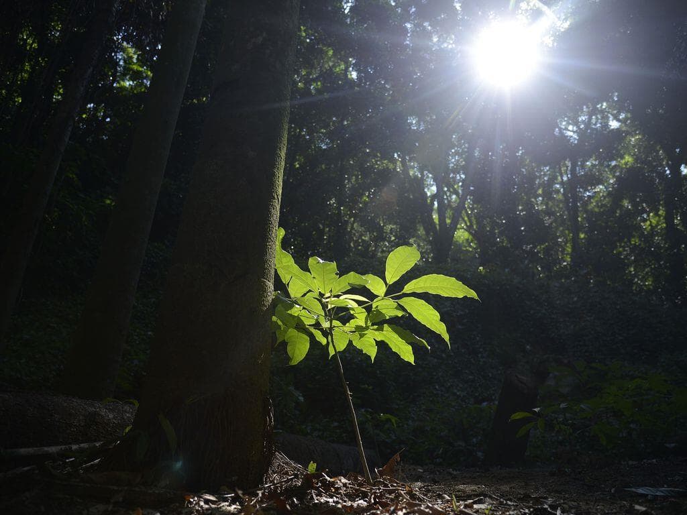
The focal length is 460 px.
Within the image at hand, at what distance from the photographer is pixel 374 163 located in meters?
20.3

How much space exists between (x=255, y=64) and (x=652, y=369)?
37.8 feet

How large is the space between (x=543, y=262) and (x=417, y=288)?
71.2 ft

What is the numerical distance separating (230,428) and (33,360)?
23.3 ft

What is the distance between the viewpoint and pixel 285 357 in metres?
7.23

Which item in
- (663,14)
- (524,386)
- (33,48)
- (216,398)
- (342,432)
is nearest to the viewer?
(216,398)

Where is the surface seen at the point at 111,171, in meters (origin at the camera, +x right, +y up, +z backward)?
(-6.66, 2.47, -13.20)

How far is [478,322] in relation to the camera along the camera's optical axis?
12797 mm

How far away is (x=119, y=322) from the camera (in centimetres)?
391

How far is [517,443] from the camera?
4887mm

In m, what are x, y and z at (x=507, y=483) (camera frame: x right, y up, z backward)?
(1.09, -1.50, -3.06)

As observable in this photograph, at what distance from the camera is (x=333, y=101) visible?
18.6 m

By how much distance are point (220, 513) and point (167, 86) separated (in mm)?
4287

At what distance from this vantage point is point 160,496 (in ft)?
4.39

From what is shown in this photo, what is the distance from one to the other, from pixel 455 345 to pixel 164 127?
9.15 meters

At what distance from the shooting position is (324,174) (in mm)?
18875

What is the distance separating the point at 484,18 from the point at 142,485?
22.0m

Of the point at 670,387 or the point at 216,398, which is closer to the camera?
the point at 216,398

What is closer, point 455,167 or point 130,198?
point 130,198

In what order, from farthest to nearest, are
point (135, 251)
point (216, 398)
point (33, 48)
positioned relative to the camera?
1. point (33, 48)
2. point (135, 251)
3. point (216, 398)

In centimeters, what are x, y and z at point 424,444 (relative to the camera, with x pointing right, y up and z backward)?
(103, -237, -586)

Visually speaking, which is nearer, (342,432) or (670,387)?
(670,387)

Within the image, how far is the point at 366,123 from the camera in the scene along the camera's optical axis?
18.7 m
